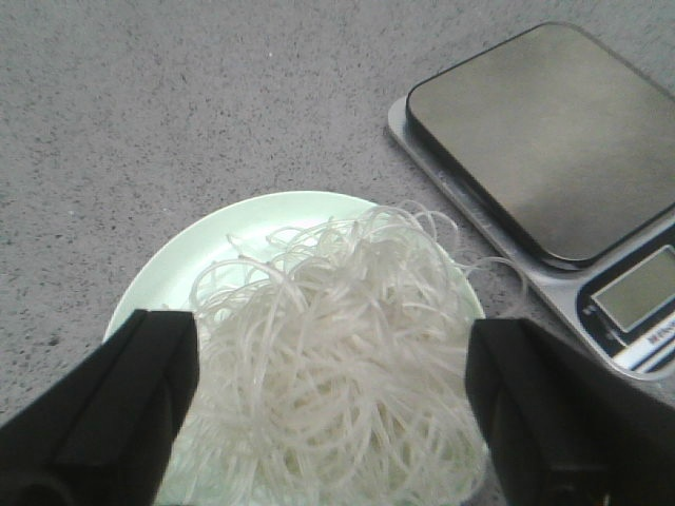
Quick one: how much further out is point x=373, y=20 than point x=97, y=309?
about 12.3 centimetres
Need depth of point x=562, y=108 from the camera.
about 29.8 centimetres
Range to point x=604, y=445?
about 7.4 centimetres
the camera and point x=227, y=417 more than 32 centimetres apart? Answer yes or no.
no
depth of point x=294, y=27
about 39.9 centimetres
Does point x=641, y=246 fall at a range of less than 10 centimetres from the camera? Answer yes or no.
no
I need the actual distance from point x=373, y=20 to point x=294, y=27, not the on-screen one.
about 6.1 centimetres
